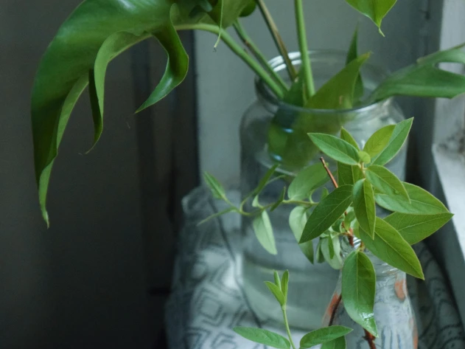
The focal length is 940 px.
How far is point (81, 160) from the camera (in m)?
1.016
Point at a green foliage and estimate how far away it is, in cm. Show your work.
Position in the image: (359, 290)
Edge pixels: (354, 251), (373, 335)
Apparent size = √((373 − 354)² + (335 − 251)²) = 86 px
Actual size ≈ 5.6 cm
Depth = focal length × actual size ÷ apparent size = 940 × 5.6 ÷ 86 = 61.2 cm
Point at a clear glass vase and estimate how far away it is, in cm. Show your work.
Position in the image: (293, 153)
Edge pixels: (271, 319), (324, 52)
Apparent size = √((324 − 271)² + (319 − 52)²) = 272 px
Actual size ≈ 25.3 cm
Depth = focal length × actual size ÷ apparent size = 940 × 25.3 ÷ 272 = 87.4 cm
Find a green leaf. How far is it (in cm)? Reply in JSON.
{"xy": [428, 83], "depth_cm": 79.7}
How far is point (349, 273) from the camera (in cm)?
62.1
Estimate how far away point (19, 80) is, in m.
0.931
